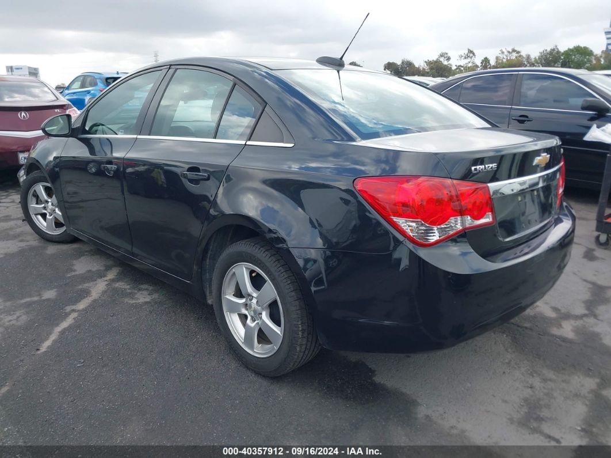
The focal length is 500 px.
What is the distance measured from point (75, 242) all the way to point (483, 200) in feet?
12.7

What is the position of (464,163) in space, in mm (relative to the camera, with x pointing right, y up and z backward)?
(629, 258, -1983)

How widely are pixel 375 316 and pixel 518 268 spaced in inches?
25.7

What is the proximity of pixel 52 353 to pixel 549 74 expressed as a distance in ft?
19.9

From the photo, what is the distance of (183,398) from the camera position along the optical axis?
2.41 m

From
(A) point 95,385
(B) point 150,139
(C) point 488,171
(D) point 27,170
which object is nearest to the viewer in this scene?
(C) point 488,171

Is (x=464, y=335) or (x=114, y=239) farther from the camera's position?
(x=114, y=239)

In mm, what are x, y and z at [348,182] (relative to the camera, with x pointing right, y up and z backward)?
(177, 190, -2064)

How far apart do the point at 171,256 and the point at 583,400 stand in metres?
2.30

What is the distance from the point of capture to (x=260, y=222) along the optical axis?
2.31m

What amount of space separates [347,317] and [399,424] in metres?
0.57

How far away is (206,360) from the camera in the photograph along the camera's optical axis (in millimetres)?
2736

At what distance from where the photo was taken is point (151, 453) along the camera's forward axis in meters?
2.07

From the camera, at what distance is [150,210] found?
9.82ft

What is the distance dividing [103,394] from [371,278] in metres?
1.45

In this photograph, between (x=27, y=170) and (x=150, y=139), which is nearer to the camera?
(x=150, y=139)

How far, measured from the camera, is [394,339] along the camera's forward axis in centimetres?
208

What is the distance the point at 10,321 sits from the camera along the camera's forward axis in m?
3.15

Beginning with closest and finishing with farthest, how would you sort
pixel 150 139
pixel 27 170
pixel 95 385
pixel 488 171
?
pixel 488 171
pixel 95 385
pixel 150 139
pixel 27 170

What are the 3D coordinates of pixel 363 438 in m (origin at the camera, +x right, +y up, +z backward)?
(0.25, -0.90, -2.16)

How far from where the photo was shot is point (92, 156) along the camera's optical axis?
137 inches

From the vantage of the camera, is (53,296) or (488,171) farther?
(53,296)

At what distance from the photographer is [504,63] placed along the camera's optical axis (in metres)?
50.3
